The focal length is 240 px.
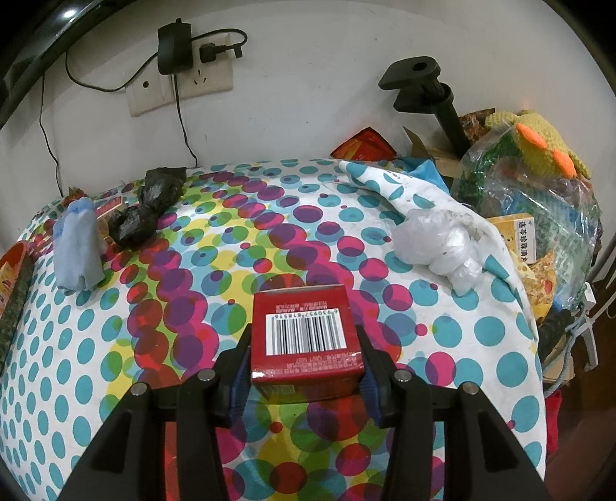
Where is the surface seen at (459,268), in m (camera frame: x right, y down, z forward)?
(0.110, 0.005, 0.142)

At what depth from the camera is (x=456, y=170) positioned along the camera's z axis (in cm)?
24.6

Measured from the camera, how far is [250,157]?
0.319 meters

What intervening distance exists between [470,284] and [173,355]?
21.0cm

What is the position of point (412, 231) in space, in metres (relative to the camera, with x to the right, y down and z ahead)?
(0.075, -0.021, 0.152)

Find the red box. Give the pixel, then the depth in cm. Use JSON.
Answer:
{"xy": [304, 339], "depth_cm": 9.1}

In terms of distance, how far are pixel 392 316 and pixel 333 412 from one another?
7.2 centimetres

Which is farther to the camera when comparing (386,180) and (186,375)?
(386,180)

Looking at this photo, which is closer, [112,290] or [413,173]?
[112,290]

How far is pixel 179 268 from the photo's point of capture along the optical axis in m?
0.177

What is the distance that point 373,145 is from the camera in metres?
0.297

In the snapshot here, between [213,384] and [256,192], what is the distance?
222mm

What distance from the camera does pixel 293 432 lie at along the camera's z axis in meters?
0.095

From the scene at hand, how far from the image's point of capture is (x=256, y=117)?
0.904ft

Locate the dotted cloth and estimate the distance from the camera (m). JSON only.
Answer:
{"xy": [216, 247], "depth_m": 0.193}

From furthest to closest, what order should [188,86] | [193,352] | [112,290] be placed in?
[188,86] > [112,290] > [193,352]

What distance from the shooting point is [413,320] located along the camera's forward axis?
0.456 ft

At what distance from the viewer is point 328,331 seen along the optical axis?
0.305ft

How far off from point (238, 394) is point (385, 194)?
0.199m
